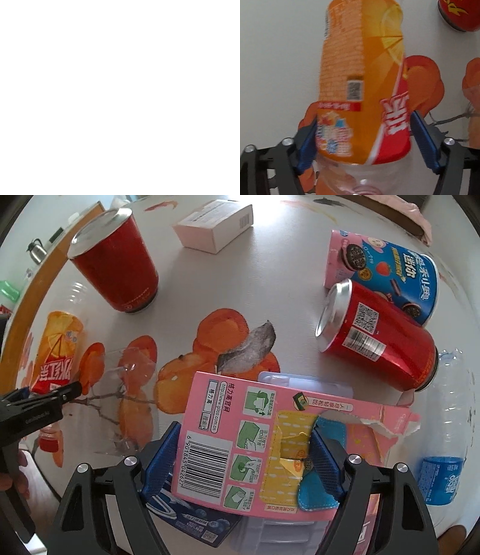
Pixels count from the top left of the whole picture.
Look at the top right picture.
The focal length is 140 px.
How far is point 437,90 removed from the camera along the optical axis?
0.133 meters

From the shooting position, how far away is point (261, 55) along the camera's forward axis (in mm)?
157

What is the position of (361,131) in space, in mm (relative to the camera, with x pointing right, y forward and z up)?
(1, 85, -20)

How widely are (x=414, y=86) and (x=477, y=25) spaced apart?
0.095 meters

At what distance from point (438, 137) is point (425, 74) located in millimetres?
73

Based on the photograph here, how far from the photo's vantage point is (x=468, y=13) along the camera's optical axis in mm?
86

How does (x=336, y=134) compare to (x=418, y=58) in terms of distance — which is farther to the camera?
(x=418, y=58)

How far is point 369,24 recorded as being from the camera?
85 millimetres

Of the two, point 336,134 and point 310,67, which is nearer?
point 336,134

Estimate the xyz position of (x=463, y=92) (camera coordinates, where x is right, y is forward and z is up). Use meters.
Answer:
(0.114, 0.130, 0.002)

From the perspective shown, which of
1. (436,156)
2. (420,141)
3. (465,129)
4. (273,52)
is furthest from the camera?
(273,52)

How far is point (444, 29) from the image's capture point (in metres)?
0.132

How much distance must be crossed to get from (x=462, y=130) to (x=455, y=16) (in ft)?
0.415

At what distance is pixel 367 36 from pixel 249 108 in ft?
0.608

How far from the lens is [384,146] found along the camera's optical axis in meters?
0.084

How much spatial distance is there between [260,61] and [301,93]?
85 millimetres

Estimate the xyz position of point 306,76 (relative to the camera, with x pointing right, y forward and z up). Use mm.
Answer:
(-59, 149, 22)

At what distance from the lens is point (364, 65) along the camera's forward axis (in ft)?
0.280

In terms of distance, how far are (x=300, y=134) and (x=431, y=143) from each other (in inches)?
3.47

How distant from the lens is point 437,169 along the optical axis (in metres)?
0.065

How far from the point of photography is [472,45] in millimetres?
128

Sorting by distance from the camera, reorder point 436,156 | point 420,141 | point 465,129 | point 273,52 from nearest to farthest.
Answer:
point 436,156 < point 420,141 < point 465,129 < point 273,52

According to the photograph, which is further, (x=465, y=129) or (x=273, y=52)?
(x=273, y=52)
